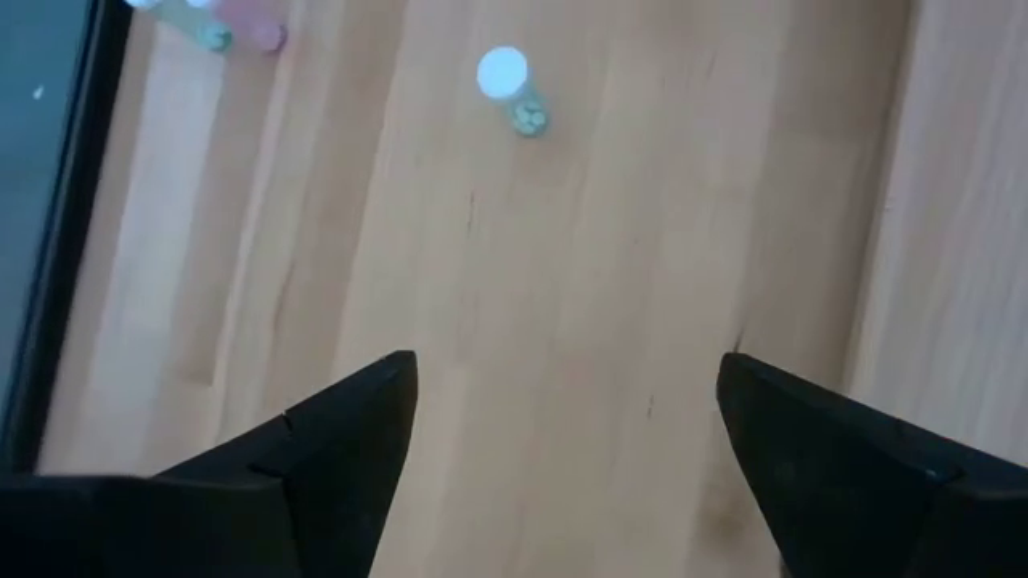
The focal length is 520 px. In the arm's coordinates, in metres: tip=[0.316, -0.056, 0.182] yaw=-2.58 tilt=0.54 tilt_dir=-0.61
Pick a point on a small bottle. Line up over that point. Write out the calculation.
Small bottle: pixel (505, 74)
Where the gripper would land: (616, 377)
Gap right in the picture ≈ -0.047 m
Gap up in the picture ≈ 0.151 m
Picture right, in the arm's axes = (cos(yaw), sin(yaw)) = (cos(-2.58), sin(-2.58)) = (-0.846, -0.533)
Picture up, in the arm's axes = (-sin(yaw), cos(yaw)) = (0.533, -0.846)
Move = gap right · picture right + gap up · picture up = -0.047 · (-0.846, -0.533) + 0.151 · (0.533, -0.846) = (0.120, -0.103) m
New position = tip + move = (0.316, -0.056) + (0.120, -0.103) = (0.436, -0.159) m
Length of the move = √(0.120² + (-0.103)²) = 0.158 m
Lined up before the move (within 0.02 m)? 0.158 ≥ 0.02, so no
